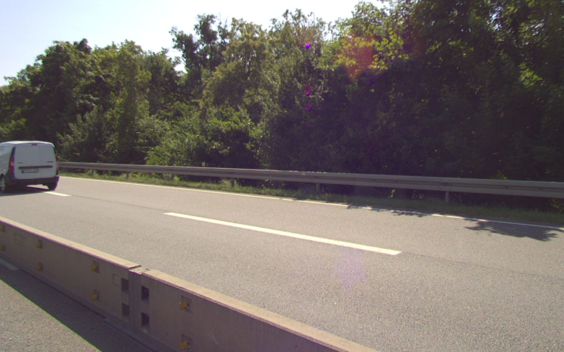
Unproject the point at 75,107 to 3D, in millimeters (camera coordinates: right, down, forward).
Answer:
(-17531, -5690, 37373)

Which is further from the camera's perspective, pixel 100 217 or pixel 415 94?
pixel 415 94

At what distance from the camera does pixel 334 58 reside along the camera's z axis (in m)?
14.9

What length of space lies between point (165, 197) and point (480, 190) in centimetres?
929

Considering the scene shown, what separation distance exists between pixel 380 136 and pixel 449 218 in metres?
4.68

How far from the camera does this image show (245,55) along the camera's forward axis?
23535 millimetres

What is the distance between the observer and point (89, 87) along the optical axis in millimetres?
39499

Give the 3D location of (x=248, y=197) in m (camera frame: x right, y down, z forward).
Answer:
(-1.02, 0.64, 13.55)

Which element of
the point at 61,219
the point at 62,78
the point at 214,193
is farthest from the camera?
the point at 62,78

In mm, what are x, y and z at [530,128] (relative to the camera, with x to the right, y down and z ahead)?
(6645, -1216, 11139)

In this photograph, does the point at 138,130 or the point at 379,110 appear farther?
the point at 138,130

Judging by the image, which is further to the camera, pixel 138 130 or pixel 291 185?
pixel 138 130

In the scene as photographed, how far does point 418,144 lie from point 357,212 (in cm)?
405

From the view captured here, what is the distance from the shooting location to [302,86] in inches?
646

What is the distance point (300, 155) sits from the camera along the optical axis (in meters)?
14.8

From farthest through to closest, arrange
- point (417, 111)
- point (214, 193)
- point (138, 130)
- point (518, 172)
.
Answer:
point (138, 130), point (214, 193), point (417, 111), point (518, 172)

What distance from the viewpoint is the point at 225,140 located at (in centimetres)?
2122

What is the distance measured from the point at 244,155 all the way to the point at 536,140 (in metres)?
12.0

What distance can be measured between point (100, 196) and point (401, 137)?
31.9ft

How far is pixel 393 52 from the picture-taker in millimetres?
14038

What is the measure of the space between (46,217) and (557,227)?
1059 centimetres

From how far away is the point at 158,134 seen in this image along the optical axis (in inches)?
1203

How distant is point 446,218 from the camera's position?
8871 millimetres
